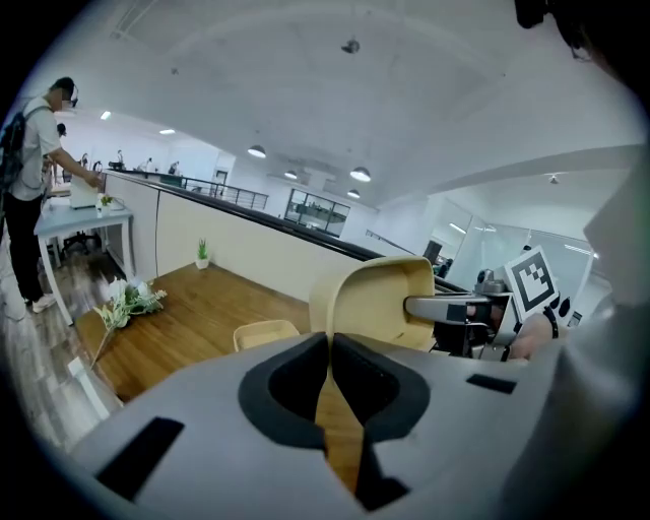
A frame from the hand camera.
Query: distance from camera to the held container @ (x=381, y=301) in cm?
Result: approximately 16.6 centimeters
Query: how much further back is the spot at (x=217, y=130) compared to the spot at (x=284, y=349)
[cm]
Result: approximately 272.5 centimeters
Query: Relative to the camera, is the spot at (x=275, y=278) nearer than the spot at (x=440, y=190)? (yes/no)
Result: yes
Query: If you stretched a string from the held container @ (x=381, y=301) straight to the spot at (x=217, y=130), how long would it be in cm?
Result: approximately 518.7 centimeters
